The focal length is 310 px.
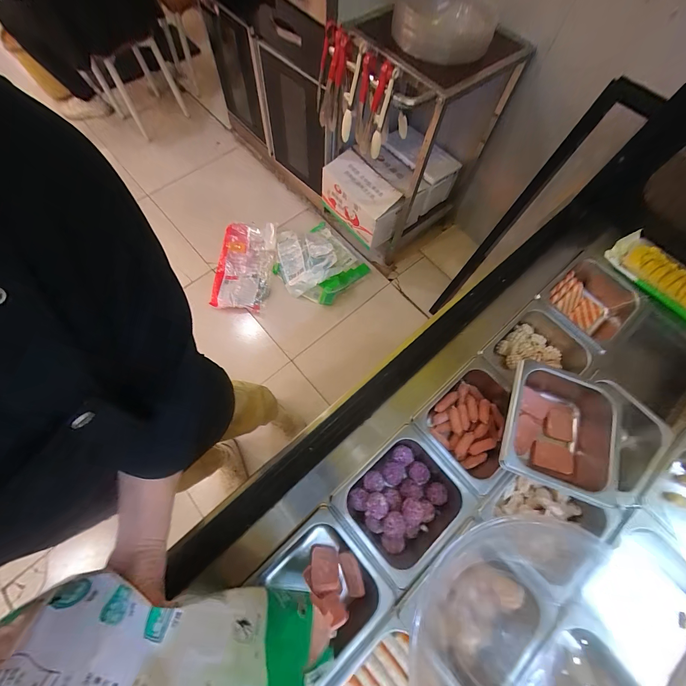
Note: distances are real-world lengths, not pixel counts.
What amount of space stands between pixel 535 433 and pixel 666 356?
367mm

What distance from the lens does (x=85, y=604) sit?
29.8 cm

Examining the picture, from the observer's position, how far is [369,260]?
1.500m

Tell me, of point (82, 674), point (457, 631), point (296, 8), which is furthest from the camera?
point (296, 8)

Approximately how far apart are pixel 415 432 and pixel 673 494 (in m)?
0.476

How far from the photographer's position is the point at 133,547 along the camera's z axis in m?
0.358

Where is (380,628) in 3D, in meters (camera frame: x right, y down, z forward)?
(0.050, 0.376, 0.410)

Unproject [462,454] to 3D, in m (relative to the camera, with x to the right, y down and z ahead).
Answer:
(0.205, 0.190, 0.533)

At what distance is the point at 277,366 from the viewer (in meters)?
1.320

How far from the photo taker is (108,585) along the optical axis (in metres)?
0.313

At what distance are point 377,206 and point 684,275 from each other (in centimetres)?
89.0

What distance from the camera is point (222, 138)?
1.853m

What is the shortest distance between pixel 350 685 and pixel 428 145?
113.4cm

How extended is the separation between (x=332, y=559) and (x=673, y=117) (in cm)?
84.1

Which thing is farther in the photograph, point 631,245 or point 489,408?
point 631,245

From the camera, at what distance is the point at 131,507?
36.3 cm

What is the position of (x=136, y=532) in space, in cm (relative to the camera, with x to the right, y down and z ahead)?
(-24.0, 22.0, 36.1)

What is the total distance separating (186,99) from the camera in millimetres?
1936

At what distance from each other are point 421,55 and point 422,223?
0.628 meters

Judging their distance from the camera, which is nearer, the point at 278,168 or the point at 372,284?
the point at 372,284

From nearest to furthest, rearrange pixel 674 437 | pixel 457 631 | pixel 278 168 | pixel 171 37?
pixel 457 631, pixel 674 437, pixel 278 168, pixel 171 37

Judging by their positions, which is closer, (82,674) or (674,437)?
(82,674)

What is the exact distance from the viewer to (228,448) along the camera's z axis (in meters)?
1.126
